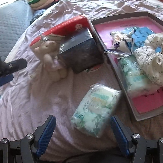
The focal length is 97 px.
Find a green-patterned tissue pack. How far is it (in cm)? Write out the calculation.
Position in the image: (95, 110)
Edges: (82, 133), (107, 86)
Span in the image = sqrt((107 - 82)^2 + (133 - 86)^2) = 53 px
Actual span: about 7.8 cm
Distance from the camera = focal length * actual span / span in the image = 97 * 7.8 / 53 = 14.3 cm
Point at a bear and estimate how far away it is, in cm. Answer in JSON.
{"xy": [51, 57], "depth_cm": 19.3}
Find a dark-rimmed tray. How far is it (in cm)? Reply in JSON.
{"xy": [141, 117], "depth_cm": 10.6}
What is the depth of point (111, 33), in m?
0.219
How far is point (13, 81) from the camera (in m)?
0.315
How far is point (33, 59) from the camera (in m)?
0.318
